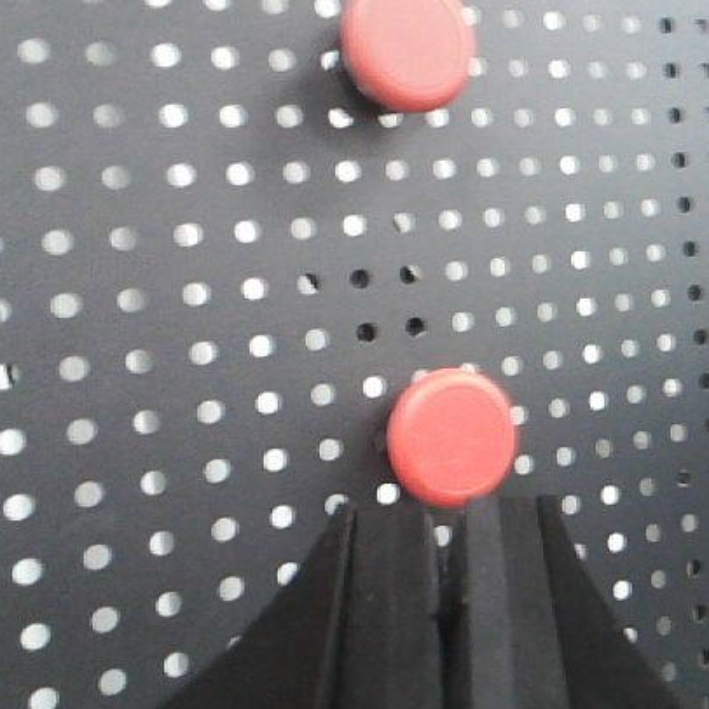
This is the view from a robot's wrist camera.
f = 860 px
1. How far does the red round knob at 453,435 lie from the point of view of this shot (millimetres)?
240
